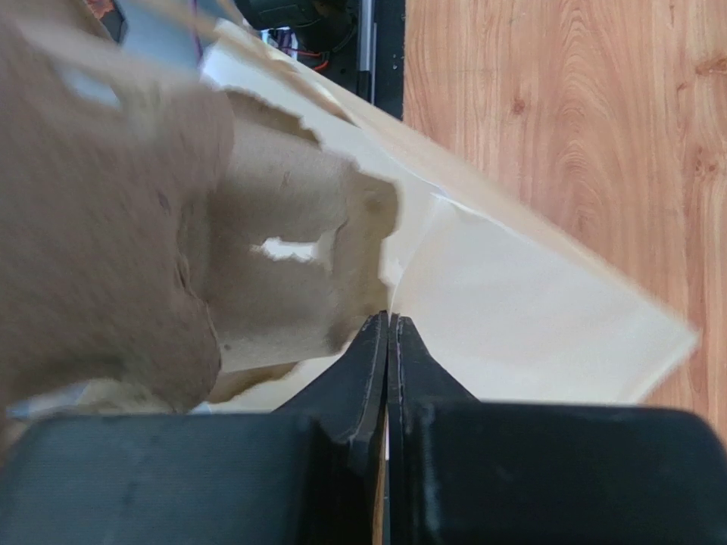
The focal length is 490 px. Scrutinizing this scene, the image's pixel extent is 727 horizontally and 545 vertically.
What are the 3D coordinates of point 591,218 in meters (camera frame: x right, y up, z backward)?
(0.210, 0.050, -0.437)

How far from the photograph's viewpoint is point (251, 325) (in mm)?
125

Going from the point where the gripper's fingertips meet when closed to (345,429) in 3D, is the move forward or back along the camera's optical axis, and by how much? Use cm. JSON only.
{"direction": "back", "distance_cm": 8.0}

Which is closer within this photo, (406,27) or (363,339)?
(363,339)

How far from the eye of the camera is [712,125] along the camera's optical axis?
411 millimetres

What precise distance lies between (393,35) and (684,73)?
28.2 centimetres

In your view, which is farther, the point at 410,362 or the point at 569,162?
the point at 569,162

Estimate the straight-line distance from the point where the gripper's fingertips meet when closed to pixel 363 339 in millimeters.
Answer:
29

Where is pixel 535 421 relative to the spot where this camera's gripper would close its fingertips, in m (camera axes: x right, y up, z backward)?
(0.005, 0.006, 0.116)

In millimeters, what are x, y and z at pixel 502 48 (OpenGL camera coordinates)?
(138, 223, -475)

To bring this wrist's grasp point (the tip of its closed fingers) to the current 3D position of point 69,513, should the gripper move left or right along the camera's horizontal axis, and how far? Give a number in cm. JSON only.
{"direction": "left", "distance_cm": 2.5}

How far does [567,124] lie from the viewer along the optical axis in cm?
45.0

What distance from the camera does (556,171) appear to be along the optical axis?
0.450 m

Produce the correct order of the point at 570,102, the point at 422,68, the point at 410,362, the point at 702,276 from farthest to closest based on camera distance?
the point at 422,68 → the point at 570,102 → the point at 702,276 → the point at 410,362

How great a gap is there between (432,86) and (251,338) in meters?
0.434

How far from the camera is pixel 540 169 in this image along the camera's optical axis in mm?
455

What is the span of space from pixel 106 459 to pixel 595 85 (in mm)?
510

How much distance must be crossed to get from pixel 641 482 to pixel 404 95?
514 mm

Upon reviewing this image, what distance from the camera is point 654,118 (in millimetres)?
426

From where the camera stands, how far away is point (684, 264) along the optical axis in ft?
1.347

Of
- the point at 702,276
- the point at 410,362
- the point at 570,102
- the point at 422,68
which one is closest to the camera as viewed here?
the point at 410,362

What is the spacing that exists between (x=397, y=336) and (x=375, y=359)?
0.69 inches

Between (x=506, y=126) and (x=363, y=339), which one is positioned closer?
(x=363, y=339)

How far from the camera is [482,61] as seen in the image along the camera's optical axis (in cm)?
48.0

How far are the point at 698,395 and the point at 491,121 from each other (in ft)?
1.013

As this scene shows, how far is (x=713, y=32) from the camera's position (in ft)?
1.365

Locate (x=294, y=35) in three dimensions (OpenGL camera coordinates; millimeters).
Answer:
(-73, 252, -521)
